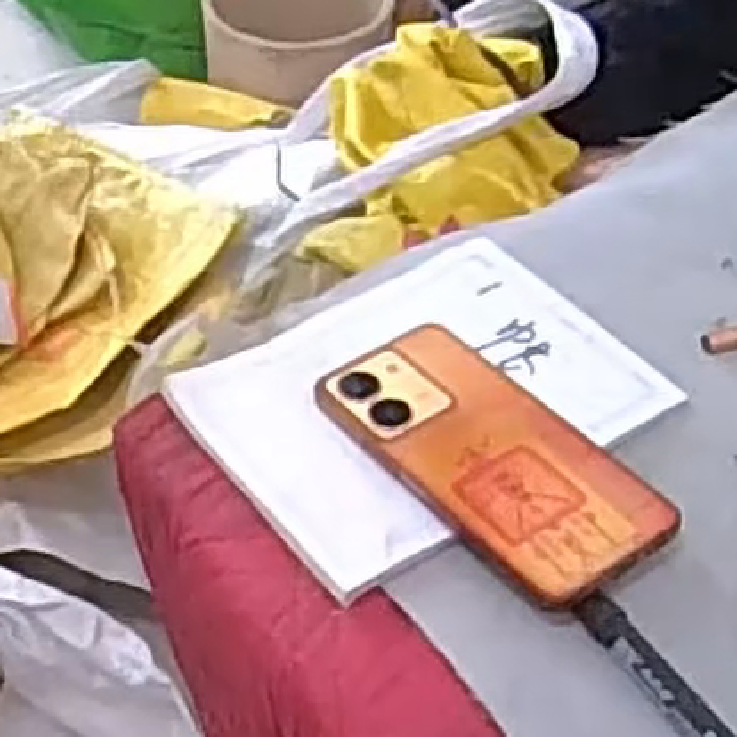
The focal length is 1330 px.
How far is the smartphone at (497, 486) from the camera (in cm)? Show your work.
Edges: (352, 361), (626, 573)
Physical size across the view ≈ 15.5 cm
Size in pixels = √((626 - 352)² + (573 - 361)²) = 346 px
Depth = focal length × physical size / size in pixels = 1330 × 15.5 / 346 = 59.6 cm
